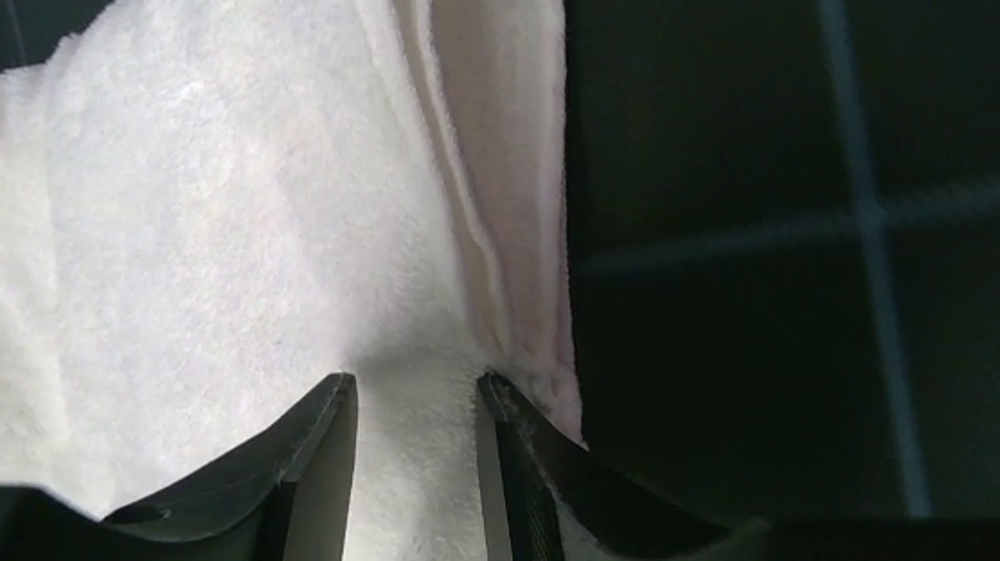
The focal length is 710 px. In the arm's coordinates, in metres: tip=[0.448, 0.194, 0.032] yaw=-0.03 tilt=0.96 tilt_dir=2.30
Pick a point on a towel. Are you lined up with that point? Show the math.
Towel: pixel (283, 175)
Going straight down, the gripper lands at: (414, 398)
Gap right in the image ≈ -0.035 m
Gap up in the image ≈ 0.046 m
Image right, in the arm's axes = (cos(yaw), sin(yaw)) = (cos(-0.03), sin(-0.03)) = (1.000, -0.030)
Image up, in the arm's axes = (-sin(yaw), cos(yaw)) = (0.030, 1.000)
Move = gap right · image right + gap up · image up = -0.035 · (1.000, -0.030) + 0.046 · (0.030, 1.000) = (-0.034, 0.047) m
Goal = tip + move = (0.448, 0.194) + (-0.034, 0.047) = (0.414, 0.241) m
Length of the move = √((-0.034)² + 0.047²) = 0.058 m
Lined up (within 0.02 m)? 0.058 ≥ 0.02, so no
